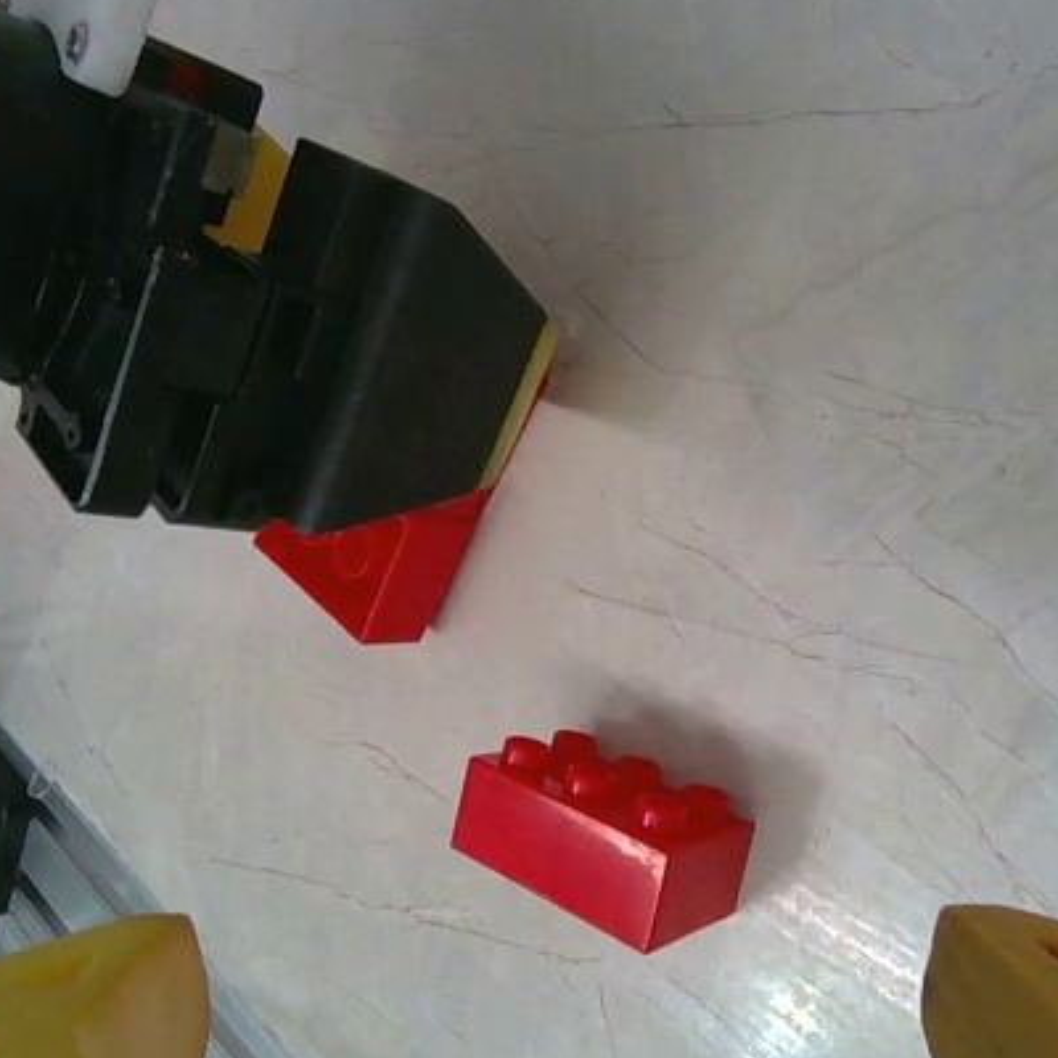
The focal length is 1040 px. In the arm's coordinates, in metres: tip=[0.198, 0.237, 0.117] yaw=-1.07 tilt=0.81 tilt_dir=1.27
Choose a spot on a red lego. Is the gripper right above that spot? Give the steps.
Red lego: at (630, 853)
Where the gripper would land: (932, 822)
Offset right in the picture ≈ -0.043 m
Offset up in the picture ≈ -0.004 m
Picture right, in the arm's axes = (cos(yaw), sin(yaw)) = (cos(-1.07), sin(-1.07)) = (0.480, -0.877)
Picture up, in the arm's axes = (-sin(yaw), cos(yaw)) = (0.877, 0.480)
Move = offset right * picture right + offset up * picture up = -0.043 * (0.480, -0.877) + (-0.004) * (0.877, 0.480) = (-0.024, 0.036) m
Target = tip + move = (0.198, 0.237) + (-0.024, 0.036) = (0.174, 0.273) m
Distance to move = sqrt((-0.024)^2 + 0.036^2) = 0.043 m
Lined up (within 0.02 m)? 0.043 >= 0.02, so no
